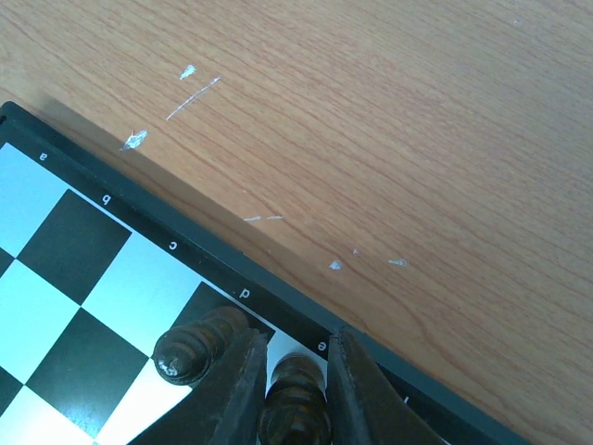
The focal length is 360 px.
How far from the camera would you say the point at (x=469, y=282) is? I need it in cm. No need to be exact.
14 centimetres
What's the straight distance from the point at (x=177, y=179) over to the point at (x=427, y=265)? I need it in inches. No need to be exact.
4 inches
